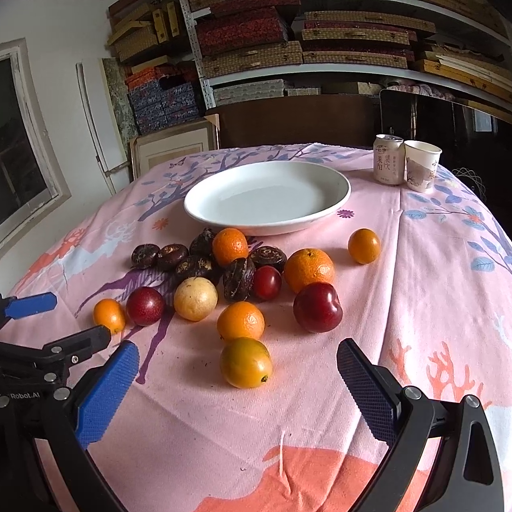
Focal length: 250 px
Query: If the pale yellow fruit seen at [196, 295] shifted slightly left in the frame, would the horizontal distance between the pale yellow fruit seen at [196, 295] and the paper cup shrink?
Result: No.
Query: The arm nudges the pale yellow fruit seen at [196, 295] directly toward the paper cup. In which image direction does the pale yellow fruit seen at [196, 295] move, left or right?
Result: Right.
